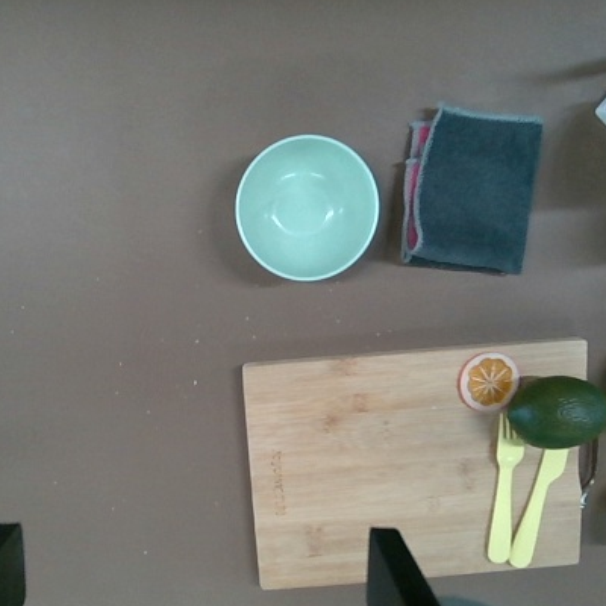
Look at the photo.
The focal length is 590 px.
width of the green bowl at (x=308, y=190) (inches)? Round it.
Maybe 5 inches.
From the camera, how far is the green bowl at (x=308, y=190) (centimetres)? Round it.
It's 52 centimetres away.
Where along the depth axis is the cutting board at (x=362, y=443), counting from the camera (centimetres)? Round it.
Approximately 57 centimetres.
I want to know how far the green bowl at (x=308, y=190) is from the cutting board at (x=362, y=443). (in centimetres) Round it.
About 25 centimetres.
